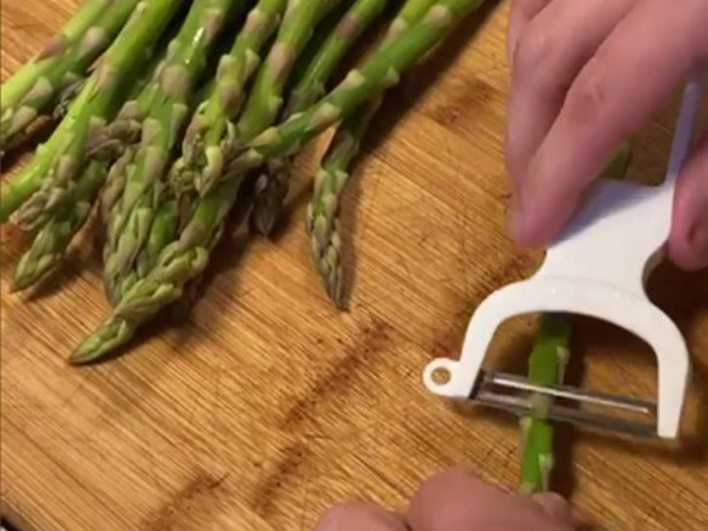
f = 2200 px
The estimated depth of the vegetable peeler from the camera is 59 cm.
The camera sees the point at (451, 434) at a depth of 61 cm.
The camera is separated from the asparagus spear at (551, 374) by 61 cm.
